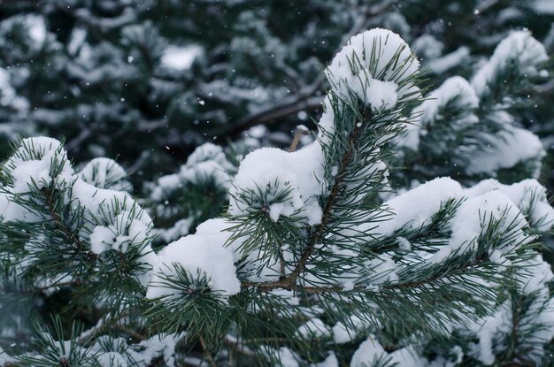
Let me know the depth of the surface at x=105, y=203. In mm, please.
817 millimetres
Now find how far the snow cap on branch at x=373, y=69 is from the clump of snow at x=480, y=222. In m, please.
0.190 metres
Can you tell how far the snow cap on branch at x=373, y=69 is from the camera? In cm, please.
70.4 centimetres
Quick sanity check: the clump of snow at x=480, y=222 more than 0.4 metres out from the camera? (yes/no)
yes
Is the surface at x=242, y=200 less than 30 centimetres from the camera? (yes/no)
no
